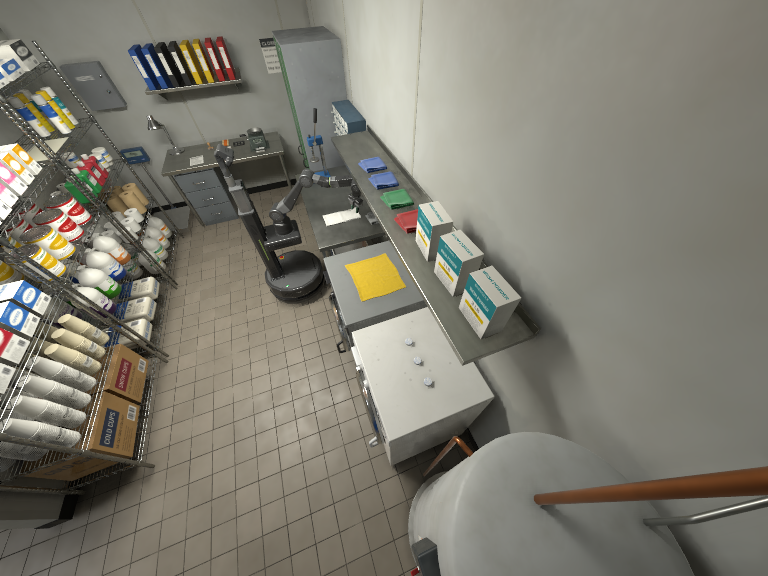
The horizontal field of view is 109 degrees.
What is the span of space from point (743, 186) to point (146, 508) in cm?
294.4

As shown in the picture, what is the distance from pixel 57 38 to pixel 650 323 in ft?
14.98

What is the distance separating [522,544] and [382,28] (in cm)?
210.5

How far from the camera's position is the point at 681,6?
0.45m

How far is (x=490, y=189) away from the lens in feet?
3.30

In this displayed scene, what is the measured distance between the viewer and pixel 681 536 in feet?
2.30

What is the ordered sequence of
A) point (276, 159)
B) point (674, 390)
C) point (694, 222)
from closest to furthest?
point (694, 222) → point (674, 390) → point (276, 159)

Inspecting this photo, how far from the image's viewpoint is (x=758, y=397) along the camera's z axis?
493 millimetres

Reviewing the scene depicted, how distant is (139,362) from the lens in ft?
7.03

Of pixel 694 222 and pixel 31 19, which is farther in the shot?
pixel 31 19

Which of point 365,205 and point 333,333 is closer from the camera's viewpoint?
point 365,205

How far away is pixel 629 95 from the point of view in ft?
1.78

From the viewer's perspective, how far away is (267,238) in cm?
231.8

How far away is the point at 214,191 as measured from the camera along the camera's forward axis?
3.31 metres

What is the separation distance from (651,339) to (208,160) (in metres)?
3.91

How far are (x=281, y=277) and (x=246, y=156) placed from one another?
1.60m

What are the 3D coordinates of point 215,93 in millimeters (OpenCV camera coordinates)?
(-1885, -2176, 3099)

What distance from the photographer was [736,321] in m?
0.49

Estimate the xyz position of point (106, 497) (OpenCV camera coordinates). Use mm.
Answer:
(-1823, 1376, 1820)

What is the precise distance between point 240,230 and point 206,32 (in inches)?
77.21

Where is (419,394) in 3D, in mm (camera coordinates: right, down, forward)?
(174, 522, 1358)

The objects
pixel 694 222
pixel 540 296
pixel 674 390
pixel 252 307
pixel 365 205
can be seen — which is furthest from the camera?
pixel 252 307

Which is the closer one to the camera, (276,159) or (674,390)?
(674,390)
